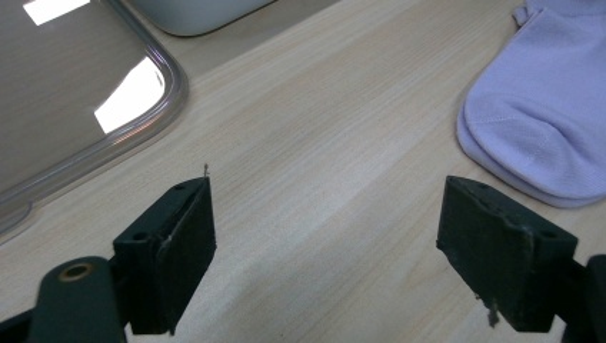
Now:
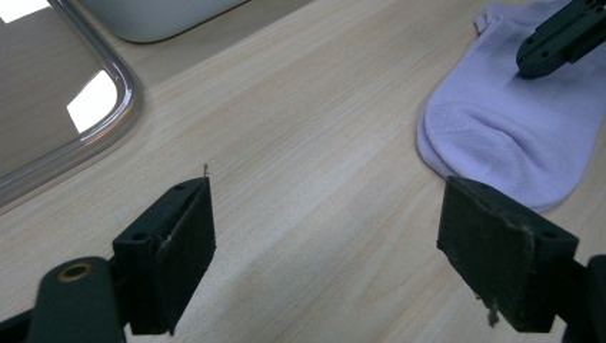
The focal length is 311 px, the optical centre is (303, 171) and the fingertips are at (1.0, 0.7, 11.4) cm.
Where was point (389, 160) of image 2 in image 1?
[428, 150]
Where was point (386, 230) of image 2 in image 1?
[427, 219]
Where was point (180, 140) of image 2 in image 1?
[224, 128]
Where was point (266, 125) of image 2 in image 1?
[306, 114]
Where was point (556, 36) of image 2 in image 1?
out of view
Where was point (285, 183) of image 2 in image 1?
[326, 171]
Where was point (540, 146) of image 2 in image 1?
[587, 138]
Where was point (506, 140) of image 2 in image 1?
[551, 131]
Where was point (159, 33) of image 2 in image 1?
[202, 27]
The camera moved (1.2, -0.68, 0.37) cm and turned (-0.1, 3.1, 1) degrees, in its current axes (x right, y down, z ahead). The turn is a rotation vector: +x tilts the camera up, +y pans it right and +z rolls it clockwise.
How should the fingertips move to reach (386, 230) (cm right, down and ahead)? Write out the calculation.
In image 1: (427, 219)
Lens distortion: small
With the camera's turn undone = (427, 219) rotated by (0.1, -3.1, -1) degrees = (409, 216)
Shift in x = 409 - 386 = 23 px
Pixels from centre = 409 - 303 = 106 px
Depth = (focal length × move right - pixels from centre × move ahead) / shift = (311 × 1.2 - 106 × 0.37) / 23 = (373.2 - 39.22) / 23 = 333.98 / 23 = 14.5 cm
Right of the camera = (x - centre x) × depth / focal length = (386 - 303) × 14.5 / 311 = 3.9 cm
Down from the camera = (y - centre y) × depth / focal length = (230 - 171) × 14.5 / 311 = 2.8 cm
Offset = (right, down, depth) - fingertips = (3.9, 2.8, 14.5) - (1.0, 0.7, 11.4) = (2.9, 2.1, 3.1) cm
Between the fingers? no
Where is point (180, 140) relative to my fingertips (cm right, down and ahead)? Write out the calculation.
In image 1: (224, 128)
Lens distortion: small
With the camera's turn undone = (224, 128) rotated by (0.1, -3.1, -1) degrees = (205, 128)
Shift in x = 205 - 180 = 25 px
Pixels from centre = 205 - 303 = -98 px
Depth = (focal length × move right - pixels from centre × move ahead) / shift = (311 × 1.2 - (-98) × 0.37) / 25 = (373.2 - (-36.26)) / 25 = 409.46 / 25 = 16.4 cm
Right of the camera = (x - centre x) × depth / focal length = (180 - 303) × 16.4 / 311 = -6.5 cm
Down from the camera = (y - centre y) × depth / focal length = (140 - 171) × 16.4 / 311 = -1.6 cm
Offset = (right, down, depth) - fingertips = (-6.5, -1.6, 16.4) - (1.0, 0.7, 11.4) = (-7.5, -2.3, 5.0) cm
Between the fingers? no
